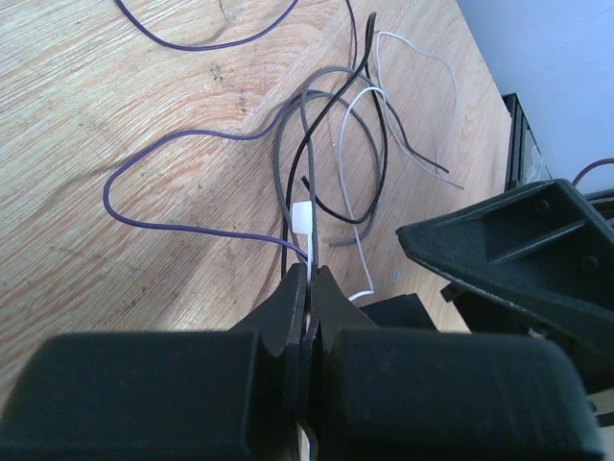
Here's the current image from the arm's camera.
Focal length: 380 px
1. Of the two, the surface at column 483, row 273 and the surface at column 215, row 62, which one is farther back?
the surface at column 215, row 62
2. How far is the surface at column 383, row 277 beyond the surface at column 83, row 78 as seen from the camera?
12.2 centimeters
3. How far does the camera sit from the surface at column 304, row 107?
24.0 centimeters
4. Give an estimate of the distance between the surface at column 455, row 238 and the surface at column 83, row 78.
16.1 centimeters
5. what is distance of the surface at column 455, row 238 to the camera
14.8 centimeters
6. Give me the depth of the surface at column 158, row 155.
16.5 centimeters
